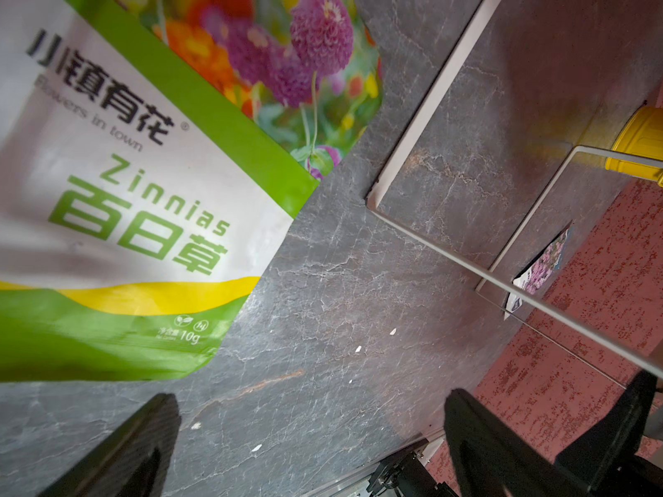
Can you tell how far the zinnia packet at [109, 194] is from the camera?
Roughly 8.4cm from the viewpoint.
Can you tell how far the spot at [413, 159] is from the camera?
Roughly 18.6cm from the viewpoint.
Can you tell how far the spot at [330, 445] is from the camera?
Roughly 32.6cm from the viewpoint.
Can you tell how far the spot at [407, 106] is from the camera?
Roughly 16.2cm from the viewpoint.
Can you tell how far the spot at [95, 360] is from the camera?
Roughly 10.6cm from the viewpoint.
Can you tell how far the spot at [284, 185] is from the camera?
Roughly 12.4cm from the viewpoint.
